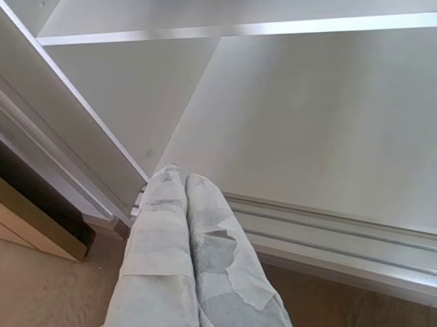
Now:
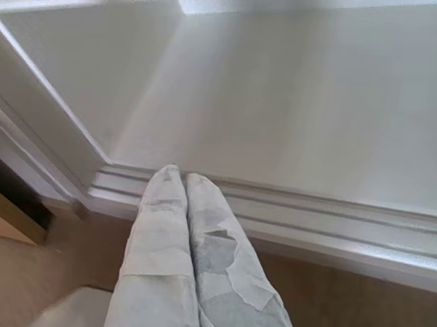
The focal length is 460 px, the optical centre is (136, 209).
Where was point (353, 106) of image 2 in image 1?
[396, 127]
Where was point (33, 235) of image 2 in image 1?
[74, 252]
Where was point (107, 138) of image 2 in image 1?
[146, 158]
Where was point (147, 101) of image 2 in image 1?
[186, 121]
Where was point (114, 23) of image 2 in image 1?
[154, 46]
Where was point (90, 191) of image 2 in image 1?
[132, 210]
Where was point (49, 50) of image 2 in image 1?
[92, 77]
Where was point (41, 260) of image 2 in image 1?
[83, 276]
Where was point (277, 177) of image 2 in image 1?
[317, 199]
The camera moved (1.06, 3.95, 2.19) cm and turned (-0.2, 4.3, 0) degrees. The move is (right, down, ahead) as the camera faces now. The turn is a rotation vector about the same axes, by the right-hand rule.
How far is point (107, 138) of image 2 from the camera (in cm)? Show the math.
Match in image 1: (146, 158)
Lens distortion: small
Corrected for the turn = (146, 158) rotated by (0.2, -4.3, 0) degrees = (111, 156)
Shift in y = 156 - 138 = 18 px
Pixels from centre = 156 - 209 = -53 px
Depth = (focal length * move down - pixels from centre * move ahead) / shift = (460 * 3.95 - (-53) * 2.19) / 18 = (1817 - (-116.07)) / 18 = 1933.07 / 18 = 107.4 cm
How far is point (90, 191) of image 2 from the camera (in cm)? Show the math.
Match in image 1: (132, 210)
Lens distortion: small
Corrected for the turn = (132, 210) rotated by (0.2, -4.3, 0) degrees = (97, 208)
Shift in y = 208 - 191 = 17 px
Pixels from centre = 208 - 209 = -1 px
Depth = (focal length * move down - pixels from centre * move ahead) / shift = (460 * 3.95 - (-1) * 2.19) / 17 = (1817 - (-2.19)) / 17 = 1819.19 / 17 = 107.0 cm
